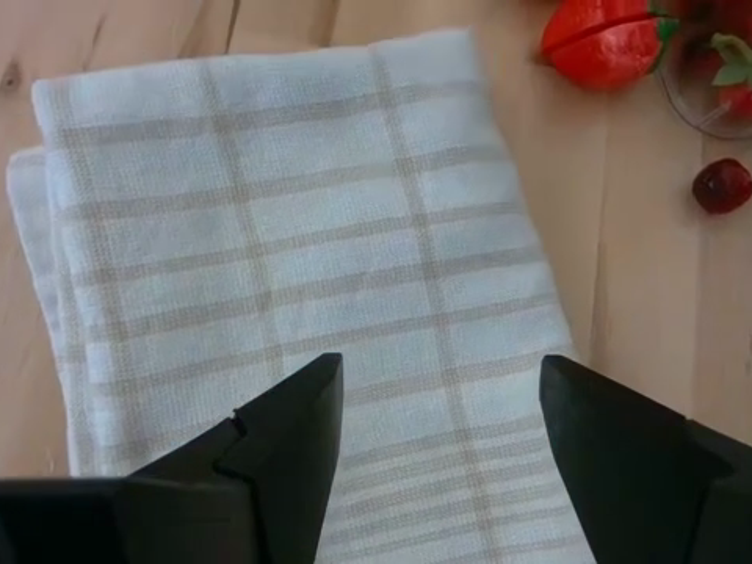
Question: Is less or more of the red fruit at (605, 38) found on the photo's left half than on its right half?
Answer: less

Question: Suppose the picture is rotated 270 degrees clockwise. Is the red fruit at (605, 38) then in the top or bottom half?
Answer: top

